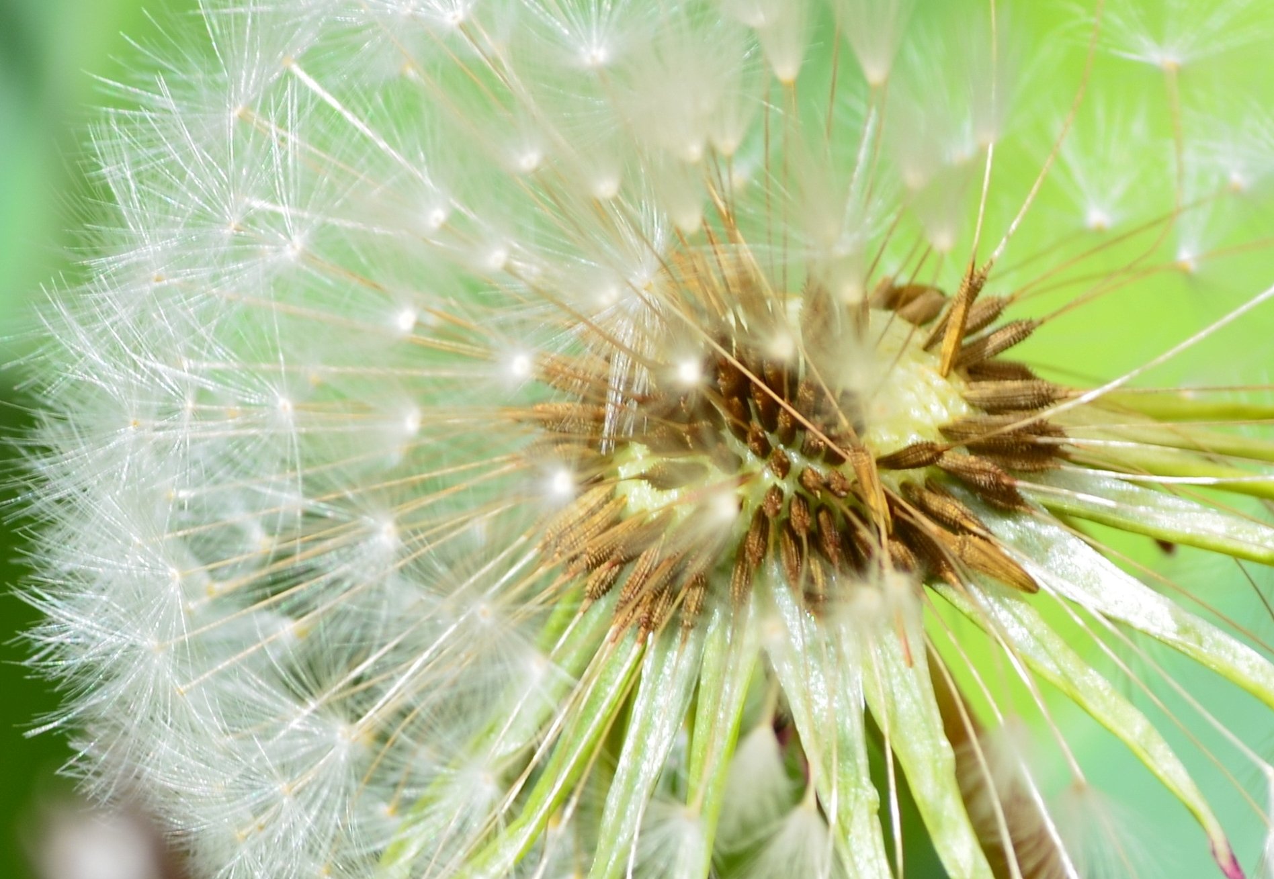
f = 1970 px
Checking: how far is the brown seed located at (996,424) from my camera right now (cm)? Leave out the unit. 5.5
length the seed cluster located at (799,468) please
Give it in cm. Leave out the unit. 1.5
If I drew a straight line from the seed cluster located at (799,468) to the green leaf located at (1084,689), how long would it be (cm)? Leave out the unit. 1.0
